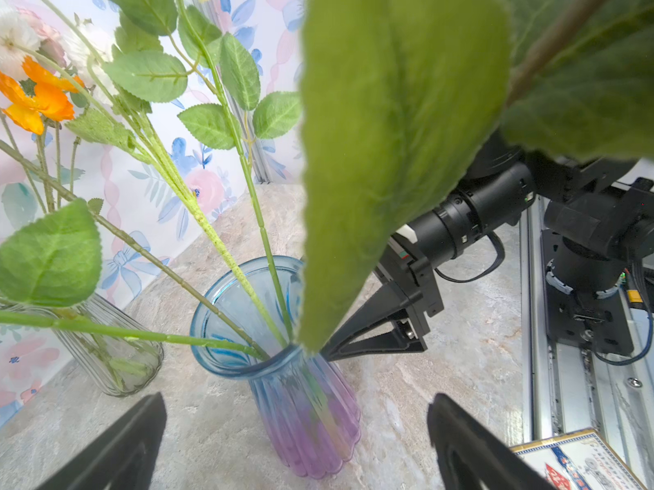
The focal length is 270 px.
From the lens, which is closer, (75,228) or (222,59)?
(75,228)

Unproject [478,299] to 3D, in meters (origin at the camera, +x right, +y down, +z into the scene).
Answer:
(0.215, 0.074, 0.424)

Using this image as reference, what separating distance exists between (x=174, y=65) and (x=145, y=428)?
0.196 m

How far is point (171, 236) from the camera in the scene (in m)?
0.675

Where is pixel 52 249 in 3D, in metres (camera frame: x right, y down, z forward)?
(-0.102, 0.001, 0.091)

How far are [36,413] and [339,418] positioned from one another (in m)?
0.537

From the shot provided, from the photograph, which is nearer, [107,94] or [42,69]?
[107,94]

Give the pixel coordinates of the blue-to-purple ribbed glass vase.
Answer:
(292, 394)

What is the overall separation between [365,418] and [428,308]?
189 mm

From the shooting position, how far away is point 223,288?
0.221 meters

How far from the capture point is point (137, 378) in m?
0.396

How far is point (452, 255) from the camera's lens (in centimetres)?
22.8

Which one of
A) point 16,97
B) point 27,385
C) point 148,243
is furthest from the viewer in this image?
point 148,243

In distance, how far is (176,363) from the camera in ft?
1.423

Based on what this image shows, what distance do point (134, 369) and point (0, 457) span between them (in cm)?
24.3

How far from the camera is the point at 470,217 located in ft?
0.741

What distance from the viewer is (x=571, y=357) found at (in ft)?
1.145

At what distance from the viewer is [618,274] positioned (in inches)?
14.76
